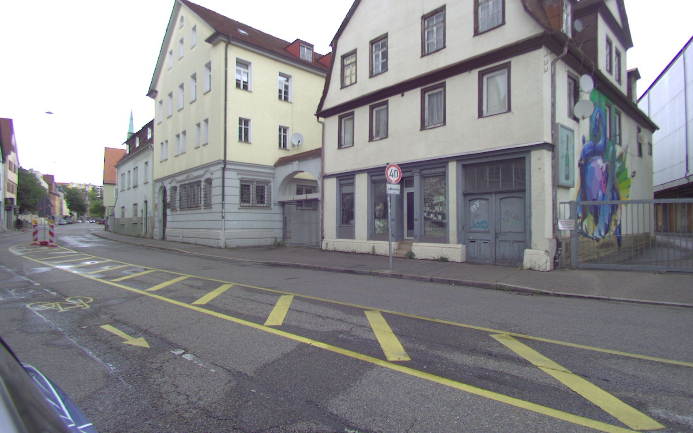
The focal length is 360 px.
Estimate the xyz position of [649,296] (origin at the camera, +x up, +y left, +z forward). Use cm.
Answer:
(-158, -619, 723)

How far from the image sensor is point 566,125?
11.1 m

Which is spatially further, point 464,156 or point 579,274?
point 464,156

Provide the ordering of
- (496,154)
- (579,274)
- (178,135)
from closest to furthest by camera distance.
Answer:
(579,274), (496,154), (178,135)

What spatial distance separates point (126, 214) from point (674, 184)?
2067 inches

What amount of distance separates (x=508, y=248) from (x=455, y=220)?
6.29ft

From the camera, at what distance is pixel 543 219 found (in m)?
10.5

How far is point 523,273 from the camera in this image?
9.94 metres

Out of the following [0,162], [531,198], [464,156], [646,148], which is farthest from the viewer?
[0,162]

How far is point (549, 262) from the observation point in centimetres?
1023

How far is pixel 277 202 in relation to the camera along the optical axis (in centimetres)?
2084

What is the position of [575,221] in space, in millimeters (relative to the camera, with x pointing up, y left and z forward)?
(-187, -6853, 10550)

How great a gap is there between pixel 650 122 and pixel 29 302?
87.8ft

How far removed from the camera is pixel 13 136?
46.8m

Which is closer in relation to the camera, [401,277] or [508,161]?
[401,277]

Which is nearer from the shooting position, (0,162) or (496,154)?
(496,154)

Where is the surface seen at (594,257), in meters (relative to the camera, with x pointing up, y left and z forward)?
(-1.47, -9.13, 12.97)

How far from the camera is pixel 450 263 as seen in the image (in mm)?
12124

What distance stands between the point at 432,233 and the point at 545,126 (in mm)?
5022

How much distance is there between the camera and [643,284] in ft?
27.1

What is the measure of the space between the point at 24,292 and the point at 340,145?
12.4m

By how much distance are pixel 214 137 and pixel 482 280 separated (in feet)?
51.5

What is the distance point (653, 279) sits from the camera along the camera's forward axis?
881 centimetres
